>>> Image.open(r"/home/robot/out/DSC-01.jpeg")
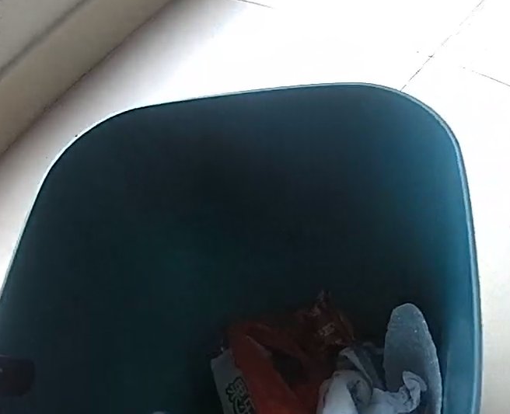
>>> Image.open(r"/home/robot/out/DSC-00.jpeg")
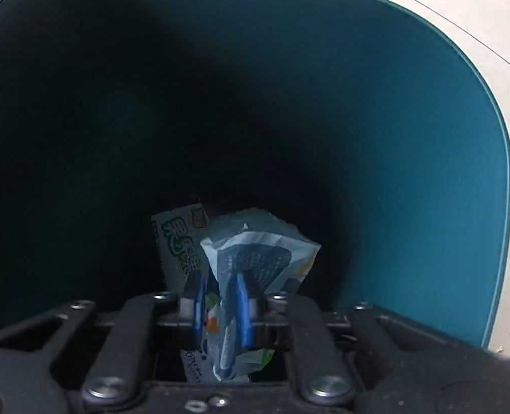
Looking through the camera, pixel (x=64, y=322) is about 7.8 cm away.
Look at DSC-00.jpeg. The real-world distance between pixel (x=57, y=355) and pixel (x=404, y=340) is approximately 7.7 cm.
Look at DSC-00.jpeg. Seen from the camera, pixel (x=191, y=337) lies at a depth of 9.6 cm.
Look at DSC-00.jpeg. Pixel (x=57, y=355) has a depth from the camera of 6.3 cm.
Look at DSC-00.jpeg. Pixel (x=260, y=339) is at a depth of 9.8 cm.
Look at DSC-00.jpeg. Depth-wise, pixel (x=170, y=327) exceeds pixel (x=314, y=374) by 2.9 cm.
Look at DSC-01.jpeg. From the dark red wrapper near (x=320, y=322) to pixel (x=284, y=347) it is 3.4 cm.
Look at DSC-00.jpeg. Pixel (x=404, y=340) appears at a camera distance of 8.2 cm.
